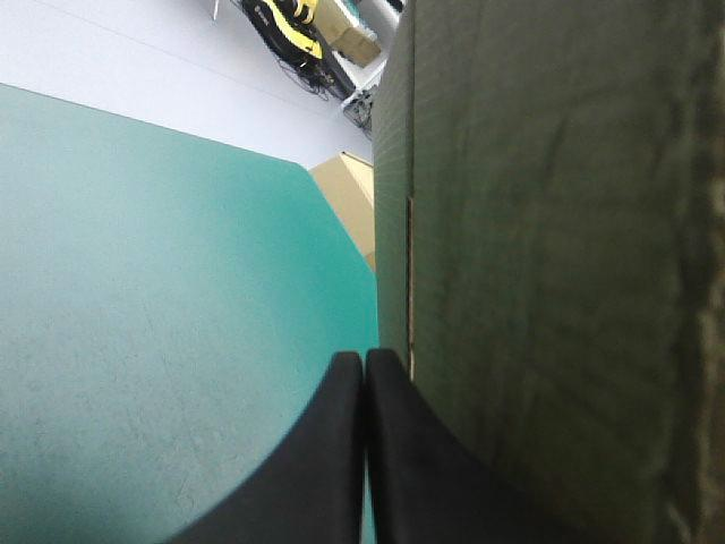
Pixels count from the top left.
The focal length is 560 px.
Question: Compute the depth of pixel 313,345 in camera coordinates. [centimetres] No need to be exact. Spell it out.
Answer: Sixty-seven centimetres

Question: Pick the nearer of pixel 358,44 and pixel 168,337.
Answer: Pixel 168,337

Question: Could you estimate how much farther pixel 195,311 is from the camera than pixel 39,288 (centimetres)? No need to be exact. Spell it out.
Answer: Eleven centimetres

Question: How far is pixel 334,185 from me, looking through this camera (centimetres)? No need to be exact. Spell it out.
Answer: One hundred twenty-nine centimetres

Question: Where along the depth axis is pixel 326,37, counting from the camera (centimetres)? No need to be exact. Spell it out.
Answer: Three hundred seventy-five centimetres

